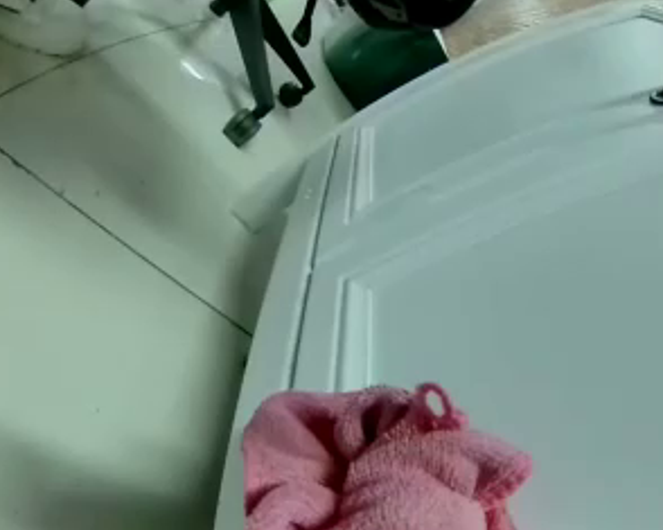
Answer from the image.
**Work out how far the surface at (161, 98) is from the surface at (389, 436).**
I get 66.7 cm.

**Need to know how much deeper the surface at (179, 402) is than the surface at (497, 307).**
That's about 19.4 cm.

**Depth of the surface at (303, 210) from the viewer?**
Somewhere near 35.4 cm.

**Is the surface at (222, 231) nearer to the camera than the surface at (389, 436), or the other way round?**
I'd say the surface at (389, 436).

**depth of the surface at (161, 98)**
Estimated at 57.2 cm.

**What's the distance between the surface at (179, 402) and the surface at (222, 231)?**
Straight line: 27.8 cm.

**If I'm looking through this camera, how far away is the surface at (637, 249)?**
About 11.0 cm from the camera.

